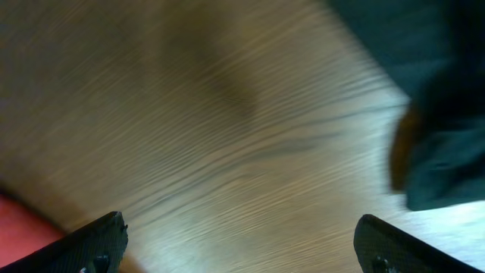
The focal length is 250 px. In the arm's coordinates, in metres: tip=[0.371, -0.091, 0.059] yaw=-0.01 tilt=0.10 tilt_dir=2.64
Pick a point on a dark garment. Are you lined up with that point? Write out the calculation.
Dark garment: pixel (439, 114)
Spot straight below the gripper: (250, 150)
Offset right in the picture ~ 0.103 m
Offset up in the picture ~ 0.030 m
Picture right, in the arm's axes = (cos(yaw), sin(yaw)) = (cos(-0.01), sin(-0.01)) = (1.000, -0.010)
Picture up, in the arm's axes = (-sin(yaw), cos(yaw)) = (0.010, 1.000)
Move = offset right * picture right + offset up * picture up = 0.103 * (1.000, -0.010) + 0.030 * (0.010, 1.000) = (0.103, 0.029) m
Target = tip + move = (0.371, -0.091) + (0.103, 0.029) = (0.474, -0.062) m
Distance to move = sqrt(0.103**2 + 0.029**2) = 0.107 m
Lined up (within 0.02 m)? 0.107 >= 0.02, so no
